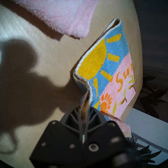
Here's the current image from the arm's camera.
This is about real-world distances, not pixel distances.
- Kindly provide the distance between the spot at <62, 39> and the spot at <25, 11>. A rough figure will do.
- It's about 60 mm.
- Can you estimate how far the spot at <78, 42> is from the spot at <86, 85>? A rough figure will do.
- Straight line: 75 mm.
- I need to know which of the spot at <138, 90> and the spot at <25, 11> is farther from the camera.
- The spot at <138, 90>.
- Please give distance of the spot at <11, 120> from the spot at <138, 90>. A rough figure will do.
- 658 mm or so.
